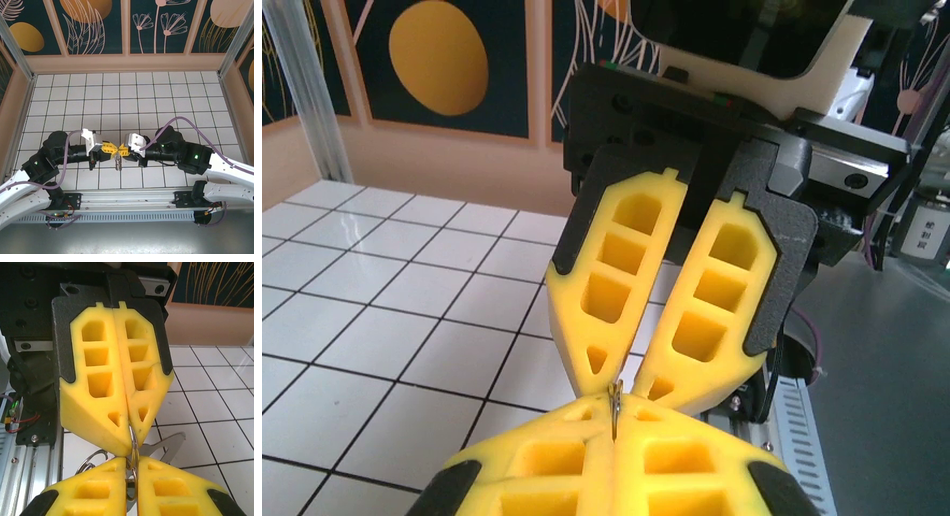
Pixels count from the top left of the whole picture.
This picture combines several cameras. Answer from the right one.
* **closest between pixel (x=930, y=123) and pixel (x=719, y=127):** Pixel (x=719, y=127)
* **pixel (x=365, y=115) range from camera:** 79cm
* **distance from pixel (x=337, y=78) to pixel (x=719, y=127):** 88cm
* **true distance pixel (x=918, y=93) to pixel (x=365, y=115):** 92cm
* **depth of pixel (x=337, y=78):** 77cm
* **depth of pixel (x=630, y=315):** 10cm
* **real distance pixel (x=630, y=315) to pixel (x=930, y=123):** 70cm
